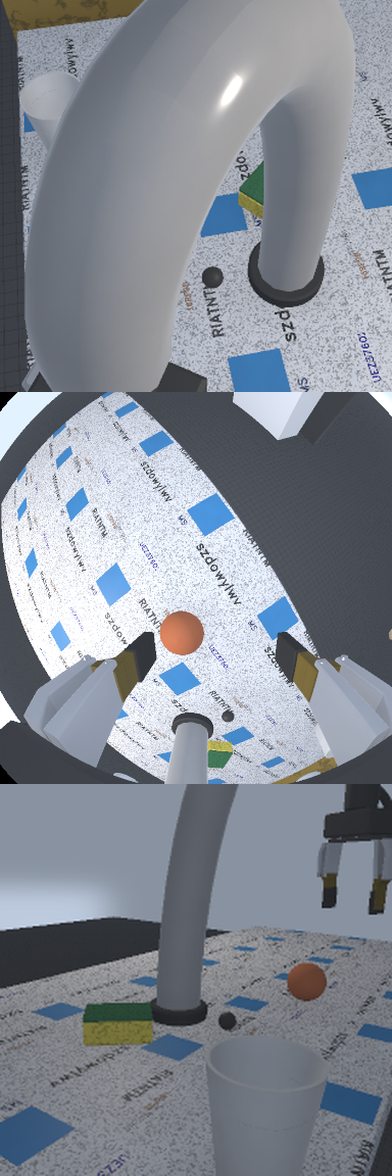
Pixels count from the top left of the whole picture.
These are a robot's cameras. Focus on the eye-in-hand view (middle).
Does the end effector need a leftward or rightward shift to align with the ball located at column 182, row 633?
left
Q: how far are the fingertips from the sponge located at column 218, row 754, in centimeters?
35.8 cm
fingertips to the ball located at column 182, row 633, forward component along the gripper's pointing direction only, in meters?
0.096 m
